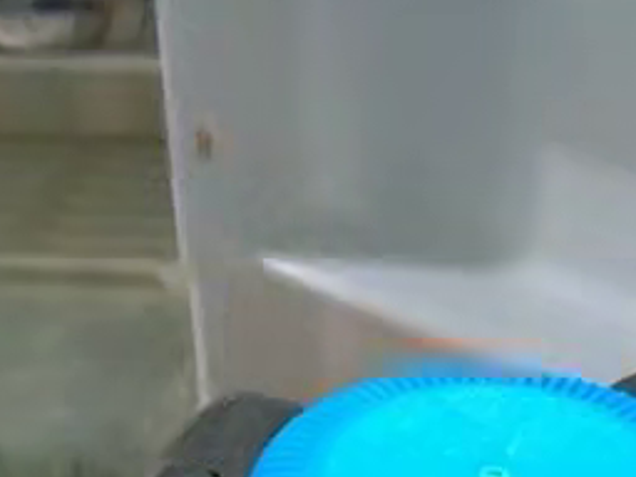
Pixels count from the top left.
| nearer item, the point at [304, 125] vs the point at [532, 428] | The point at [532, 428]. |
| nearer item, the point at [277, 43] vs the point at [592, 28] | The point at [592, 28]. |
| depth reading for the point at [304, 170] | 52.7 centimeters. |
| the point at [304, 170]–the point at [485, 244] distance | 10.5 centimeters. |
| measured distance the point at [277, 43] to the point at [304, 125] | 4.3 centimeters. |
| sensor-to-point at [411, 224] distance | 50.4 centimeters. |
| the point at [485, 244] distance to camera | 48.4 centimeters. |
